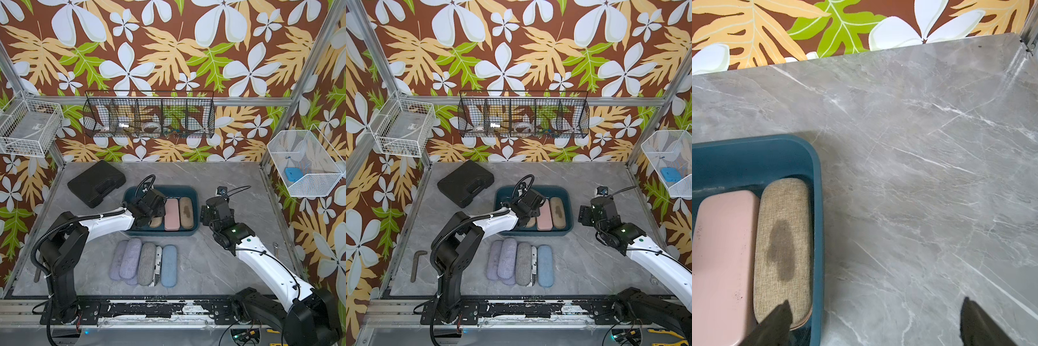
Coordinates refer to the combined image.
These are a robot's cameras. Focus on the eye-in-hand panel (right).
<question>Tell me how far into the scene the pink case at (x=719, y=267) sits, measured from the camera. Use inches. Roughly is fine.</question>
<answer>~9 in.</answer>
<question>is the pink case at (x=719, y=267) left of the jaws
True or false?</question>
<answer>True.</answer>
